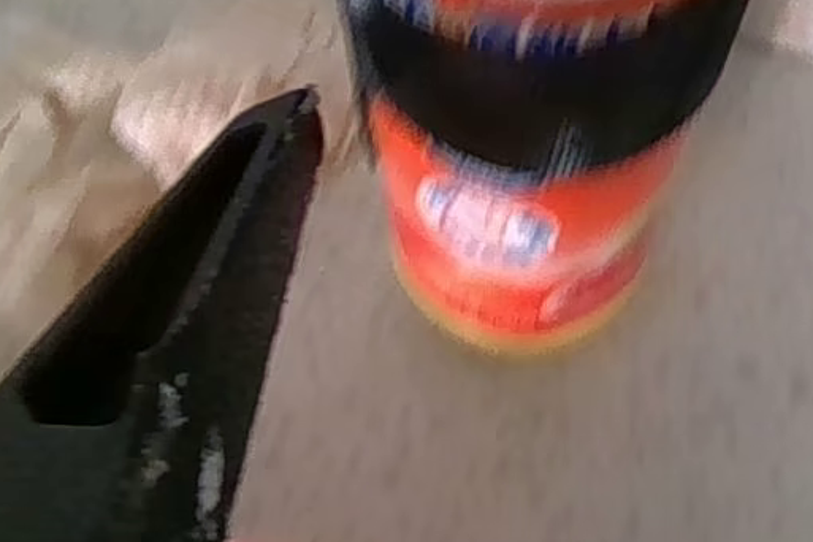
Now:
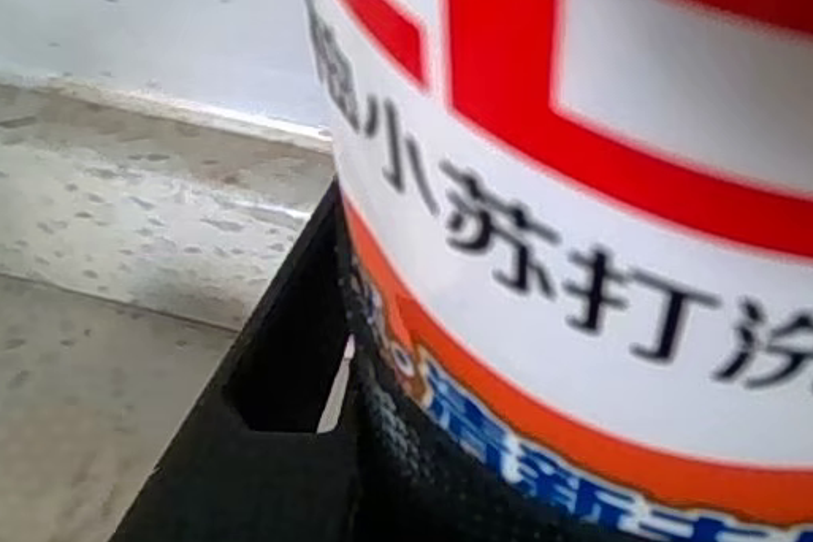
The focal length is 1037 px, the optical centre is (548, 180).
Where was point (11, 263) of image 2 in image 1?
out of view
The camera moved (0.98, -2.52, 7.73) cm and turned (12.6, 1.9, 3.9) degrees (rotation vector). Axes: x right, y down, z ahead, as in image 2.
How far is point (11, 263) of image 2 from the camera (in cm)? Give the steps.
In image 1: out of view, so can't triangulate
Depth: about 18.6 cm
